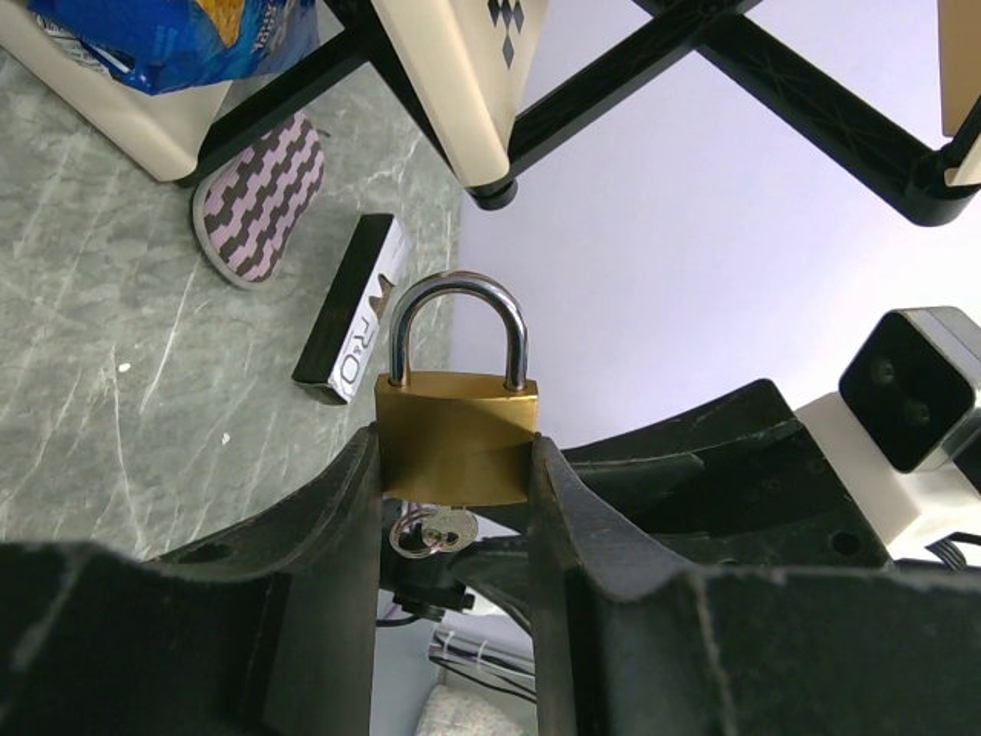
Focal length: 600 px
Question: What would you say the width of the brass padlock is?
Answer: Just about 3.6 cm.

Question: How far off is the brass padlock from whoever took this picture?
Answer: The camera is 13.4 cm from the brass padlock.

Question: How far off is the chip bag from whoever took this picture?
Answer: 24.9 cm, roughly.

